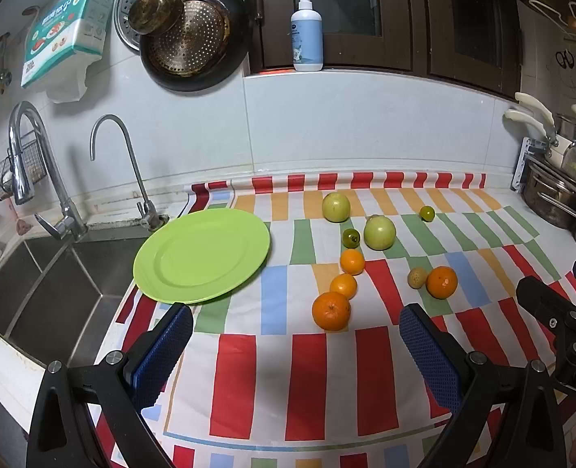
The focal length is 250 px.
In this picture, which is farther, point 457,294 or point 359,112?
point 359,112

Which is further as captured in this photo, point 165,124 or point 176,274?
point 165,124

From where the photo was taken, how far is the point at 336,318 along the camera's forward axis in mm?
238

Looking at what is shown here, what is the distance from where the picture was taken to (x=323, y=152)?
1.642ft

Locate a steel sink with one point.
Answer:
(47, 283)

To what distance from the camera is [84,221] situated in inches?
21.09

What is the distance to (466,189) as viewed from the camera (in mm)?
501

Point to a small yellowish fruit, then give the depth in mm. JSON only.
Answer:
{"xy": [417, 278], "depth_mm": 279}

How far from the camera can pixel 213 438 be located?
0.534 ft

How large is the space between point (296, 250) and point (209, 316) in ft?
0.525

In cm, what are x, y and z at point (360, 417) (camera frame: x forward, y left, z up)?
(17.3, -6.3, -16.4)

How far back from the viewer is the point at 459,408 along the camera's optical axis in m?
0.042

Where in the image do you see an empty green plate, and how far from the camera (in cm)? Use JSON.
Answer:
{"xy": [202, 256], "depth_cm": 36.9}

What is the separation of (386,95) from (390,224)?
0.283m

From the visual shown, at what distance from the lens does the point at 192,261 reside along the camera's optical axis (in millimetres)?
361

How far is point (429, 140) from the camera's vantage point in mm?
471

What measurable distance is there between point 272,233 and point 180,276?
0.532 feet

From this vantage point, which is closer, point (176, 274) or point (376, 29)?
point (176, 274)

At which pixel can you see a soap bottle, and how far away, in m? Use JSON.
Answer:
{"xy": [307, 35], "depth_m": 0.360}

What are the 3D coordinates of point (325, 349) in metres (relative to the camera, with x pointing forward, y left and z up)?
(0.238, -0.038, -0.119)

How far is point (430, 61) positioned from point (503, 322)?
1.853 ft
